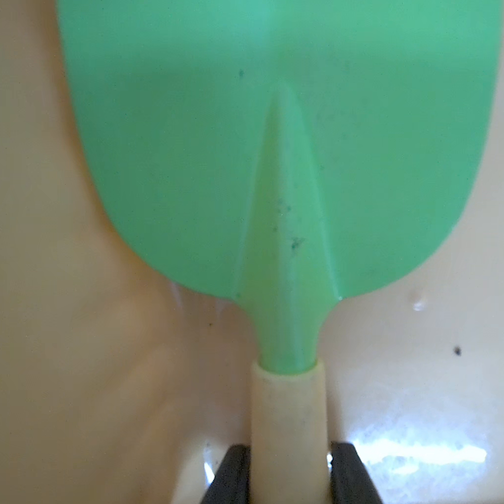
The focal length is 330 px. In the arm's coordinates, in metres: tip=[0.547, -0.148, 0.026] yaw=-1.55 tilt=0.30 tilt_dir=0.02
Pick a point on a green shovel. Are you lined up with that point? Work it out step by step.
Green shovel: pixel (282, 159)
Going straight down, the gripper lands at: (291, 461)
Offset right in the picture ~ -0.001 m
Offset up in the picture ~ 0.076 m
Picture right, in the arm's axes = (cos(yaw), sin(yaw)) = (cos(-1.55), sin(-1.55)) = (0.021, -1.000)
Picture up, in the arm's axes = (-sin(yaw), cos(yaw)) = (1.000, 0.021)
Move = offset right * picture right + offset up * picture up = -0.001 * (0.021, -1.000) + 0.076 * (1.000, 0.021) = (0.076, 0.003) m
Goal = tip + move = (0.547, -0.148) + (0.076, 0.003) = (0.623, -0.145) m
Distance to move = sqrt(0.076**2 + 0.003**2) = 0.076 m
Lined up (within 0.02 m)? 0.076 >= 0.02, so no
